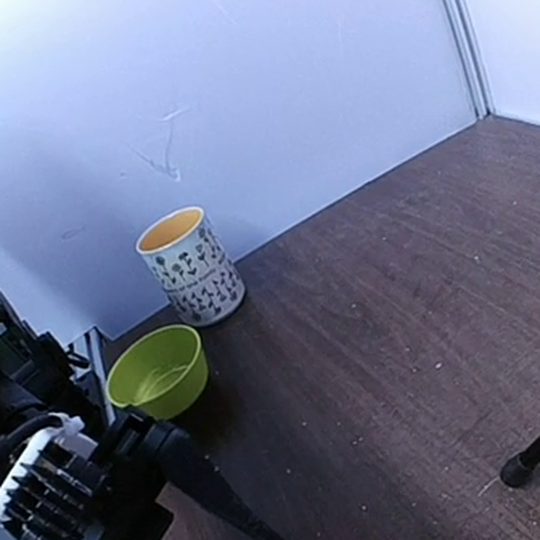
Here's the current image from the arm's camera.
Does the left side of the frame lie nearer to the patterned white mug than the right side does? yes
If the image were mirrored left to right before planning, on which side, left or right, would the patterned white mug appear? right
